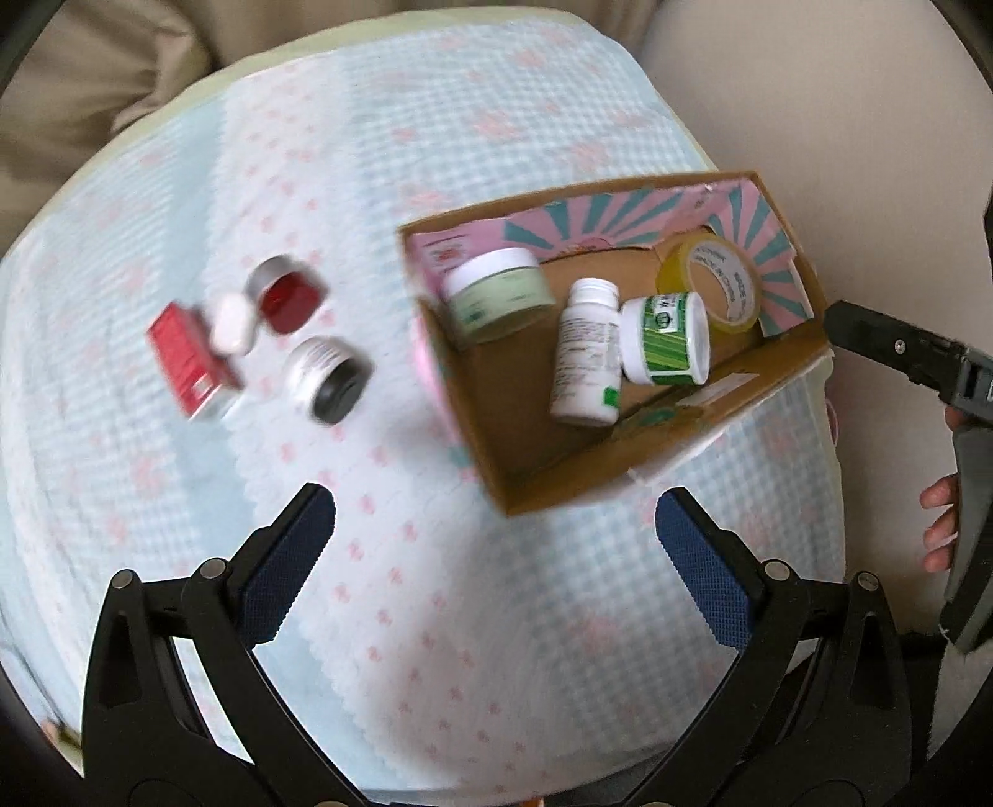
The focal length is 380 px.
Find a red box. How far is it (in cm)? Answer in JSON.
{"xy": [205, 388], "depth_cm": 25.0}
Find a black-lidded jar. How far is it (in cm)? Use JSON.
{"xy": [326, 377], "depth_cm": 24.8}
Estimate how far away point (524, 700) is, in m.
0.261
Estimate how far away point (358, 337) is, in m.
0.317
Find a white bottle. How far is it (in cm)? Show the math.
Pixel: (588, 357)
Edge pixels: (557, 349), (619, 354)
Apparent size = √((619 - 557)² + (354 - 349)²) = 62 px
Real size ≈ 4.6 cm
Distance = focal length · real size / apparent size = 380 · 4.6 / 62 = 28.2 cm
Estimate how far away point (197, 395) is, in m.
0.250
